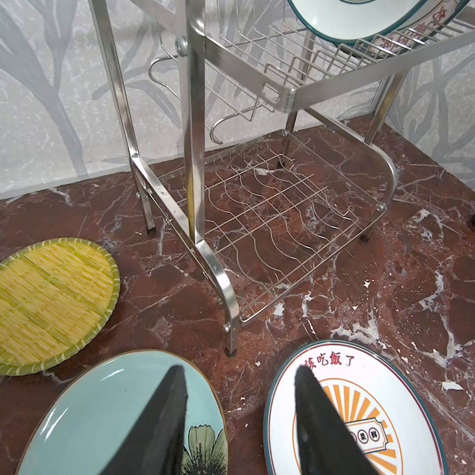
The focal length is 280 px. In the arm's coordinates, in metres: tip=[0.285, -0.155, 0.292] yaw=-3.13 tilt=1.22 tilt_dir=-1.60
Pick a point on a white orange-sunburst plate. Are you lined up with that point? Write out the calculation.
White orange-sunburst plate: at (374, 398)
Where the gripper would land if lowered straight down: (215, 470)
Gap right in the picture ≈ 0.192 m
Gap up in the picture ≈ 0.063 m
Picture right, in the arm's axes = (cos(yaw), sin(yaw)) = (cos(-3.13), sin(-3.13)) = (-1.000, -0.012)
Picture up, in the arm's axes = (-sin(yaw), cos(yaw)) = (0.012, -1.000)
Move = gap right * picture right + gap up * picture up = 0.192 * (-1.000, -0.012) + 0.063 * (0.012, -1.000) = (-0.191, -0.065) m
New position = tip + move = (0.285, -0.155) + (-0.191, -0.065) = (0.094, -0.220) m
Distance to move = sqrt((-0.191)^2 + (-0.065)^2) = 0.202 m
Lined up (within 0.02 m)? 0.202 >= 0.02, so no
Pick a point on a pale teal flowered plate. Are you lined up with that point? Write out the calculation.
Pale teal flowered plate: at (84, 428)
Where the gripper would land if lowered straight down: (215, 470)
Gap right in the picture ≈ -0.142 m
Gap up in the picture ≈ 0.032 m
Picture right, in the arm's axes = (cos(yaw), sin(yaw)) = (cos(-3.13), sin(-3.13)) = (-1.000, -0.012)
Picture up, in the arm's axes = (-sin(yaw), cos(yaw)) = (0.012, -1.000)
Move = gap right * picture right + gap up * picture up = -0.142 * (-1.000, -0.012) + 0.032 * (0.012, -1.000) = (0.142, -0.030) m
New position = tip + move = (0.285, -0.155) + (0.142, -0.030) = (0.427, -0.185) m
Distance to move = sqrt(0.142^2 + (-0.030)^2) = 0.145 m
Lined up (within 0.02 m)? 0.145 >= 0.02, so no
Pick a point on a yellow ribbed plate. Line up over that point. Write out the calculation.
Yellow ribbed plate: at (42, 305)
Where the gripper would land if lowered straight down: (215, 470)
Gap right in the picture ≈ -0.242 m
Gap up in the picture ≈ 0.161 m
Picture right, in the arm's axes = (cos(yaw), sin(yaw)) = (cos(-3.13), sin(-3.13)) = (-1.000, -0.012)
Picture up, in the arm's axes = (-sin(yaw), cos(yaw)) = (0.012, -1.000)
Move = gap right * picture right + gap up * picture up = -0.242 * (-1.000, -0.012) + 0.161 * (0.012, -1.000) = (0.244, -0.158) m
New position = tip + move = (0.285, -0.155) + (0.244, -0.158) = (0.529, -0.313) m
Distance to move = sqrt(0.244^2 + (-0.158)^2) = 0.291 m
Lined up already (within 0.02 m)? 0.291 >= 0.02, so no
